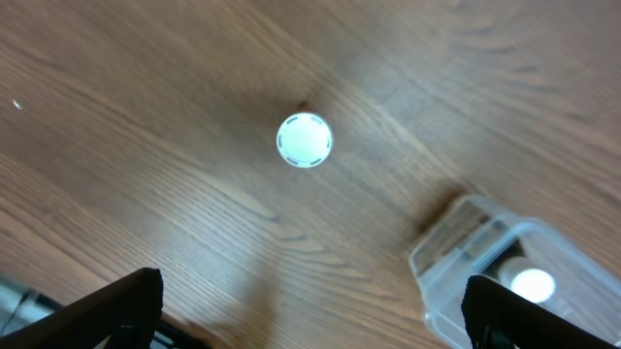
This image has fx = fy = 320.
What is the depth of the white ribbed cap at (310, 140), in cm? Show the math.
Real size ≈ 3.4 cm
Edge pixels: (277, 140), (332, 140)
Size in pixels = 332 - 277 = 55 px
Distance from the camera = focal length * real size / size in pixels = 320 * 3.4 / 55 = 19.8 cm
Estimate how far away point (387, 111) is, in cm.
32.0
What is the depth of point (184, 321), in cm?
39.8
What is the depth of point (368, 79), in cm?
31.1
